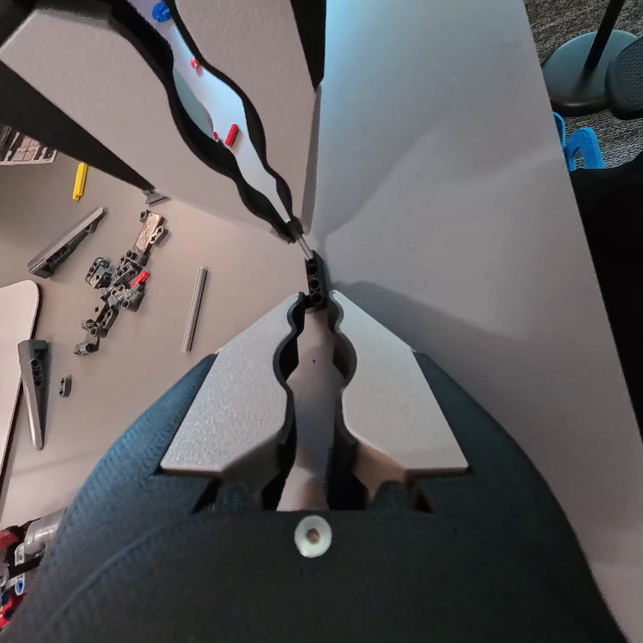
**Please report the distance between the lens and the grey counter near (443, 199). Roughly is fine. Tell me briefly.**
It's 6 inches away.

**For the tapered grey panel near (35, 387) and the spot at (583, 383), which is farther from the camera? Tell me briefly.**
The tapered grey panel near (35, 387), it's more distant.

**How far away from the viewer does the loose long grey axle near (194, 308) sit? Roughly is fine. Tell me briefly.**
Close to 7 inches.

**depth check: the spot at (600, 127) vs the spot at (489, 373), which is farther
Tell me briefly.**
The spot at (600, 127) is deeper.

